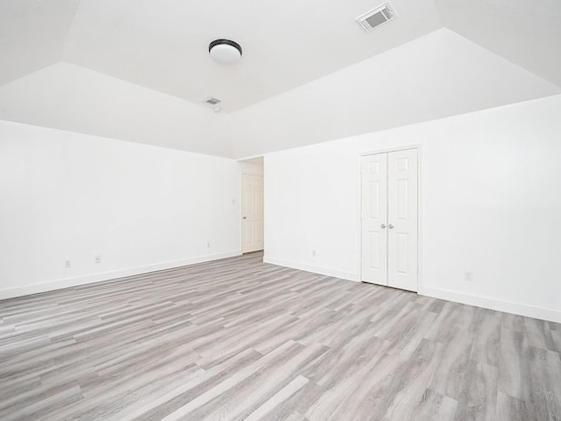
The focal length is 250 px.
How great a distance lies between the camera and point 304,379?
6.11 ft

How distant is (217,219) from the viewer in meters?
6.26

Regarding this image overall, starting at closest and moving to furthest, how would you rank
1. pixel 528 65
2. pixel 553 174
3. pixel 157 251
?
pixel 528 65 < pixel 553 174 < pixel 157 251

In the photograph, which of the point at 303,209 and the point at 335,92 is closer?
the point at 335,92

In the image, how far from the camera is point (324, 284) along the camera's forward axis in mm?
4243

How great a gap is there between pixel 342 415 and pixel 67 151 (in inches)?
203

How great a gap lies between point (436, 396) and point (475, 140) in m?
3.13

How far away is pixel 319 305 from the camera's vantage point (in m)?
3.32

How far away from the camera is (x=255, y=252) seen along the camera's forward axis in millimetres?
7275

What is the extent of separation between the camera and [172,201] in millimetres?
5377

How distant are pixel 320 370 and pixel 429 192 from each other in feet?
9.79

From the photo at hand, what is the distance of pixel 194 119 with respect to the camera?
15.6ft

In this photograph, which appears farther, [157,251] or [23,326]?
[157,251]

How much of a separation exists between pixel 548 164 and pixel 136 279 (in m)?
6.13

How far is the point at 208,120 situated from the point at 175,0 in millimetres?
2880

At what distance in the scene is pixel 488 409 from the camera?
1.63m

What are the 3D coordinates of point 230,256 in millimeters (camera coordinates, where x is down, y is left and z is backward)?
(1221, 1339, -6518)

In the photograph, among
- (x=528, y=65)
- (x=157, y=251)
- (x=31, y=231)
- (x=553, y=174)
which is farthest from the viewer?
(x=157, y=251)

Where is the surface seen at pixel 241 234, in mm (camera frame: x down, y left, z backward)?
(654, 1105, -6849)

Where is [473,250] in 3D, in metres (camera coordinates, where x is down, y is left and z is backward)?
(0.54, -2.55, -3.42)

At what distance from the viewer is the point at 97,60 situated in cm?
295

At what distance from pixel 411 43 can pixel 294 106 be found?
188 cm

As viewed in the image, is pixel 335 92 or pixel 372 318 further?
pixel 335 92
